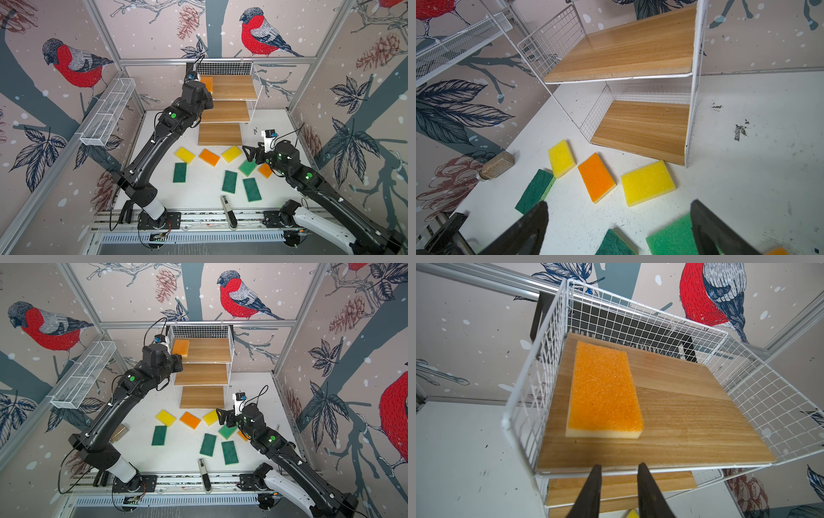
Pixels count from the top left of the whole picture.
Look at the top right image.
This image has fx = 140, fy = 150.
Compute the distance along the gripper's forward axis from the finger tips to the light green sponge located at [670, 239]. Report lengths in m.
I'd say 0.084 metres.
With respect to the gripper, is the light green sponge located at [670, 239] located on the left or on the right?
Right, that's it.
